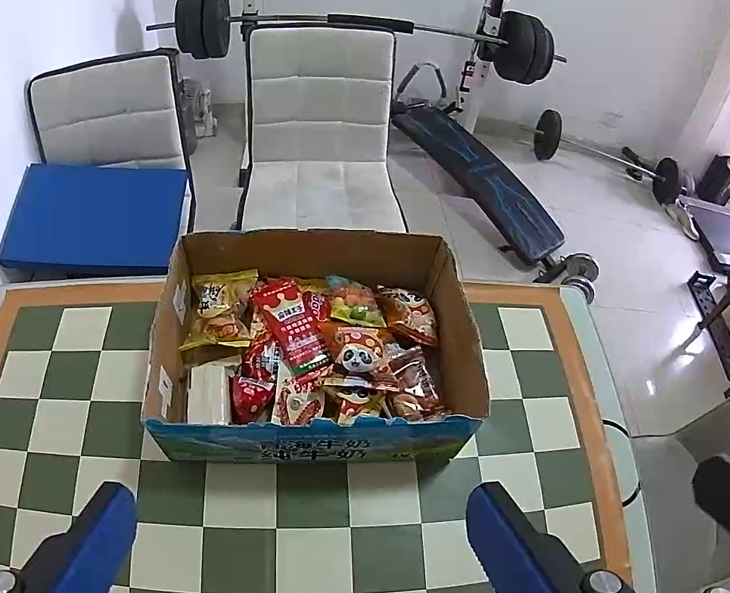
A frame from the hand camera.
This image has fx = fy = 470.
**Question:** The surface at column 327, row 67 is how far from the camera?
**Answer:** about 1122 mm

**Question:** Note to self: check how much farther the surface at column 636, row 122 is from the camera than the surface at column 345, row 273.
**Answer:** about 1700 mm

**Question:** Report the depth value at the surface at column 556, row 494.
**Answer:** about 492 mm

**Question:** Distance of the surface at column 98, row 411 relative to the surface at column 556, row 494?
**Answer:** about 564 mm

